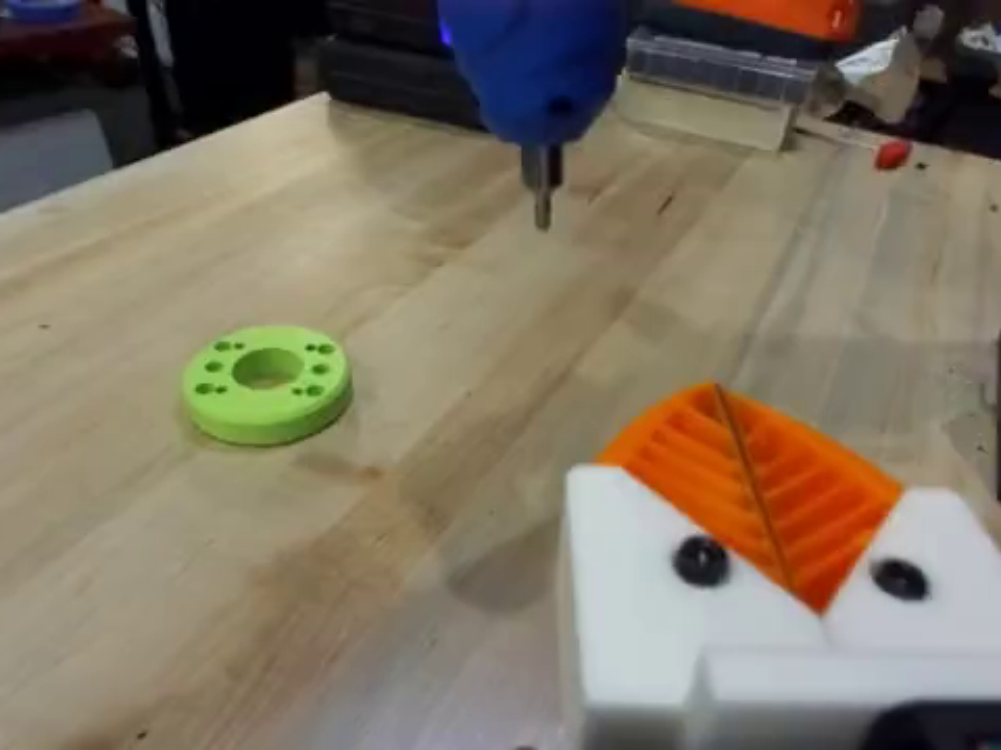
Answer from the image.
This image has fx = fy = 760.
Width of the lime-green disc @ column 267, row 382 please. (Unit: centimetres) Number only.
8.8

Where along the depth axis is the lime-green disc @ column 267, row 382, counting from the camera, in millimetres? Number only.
441

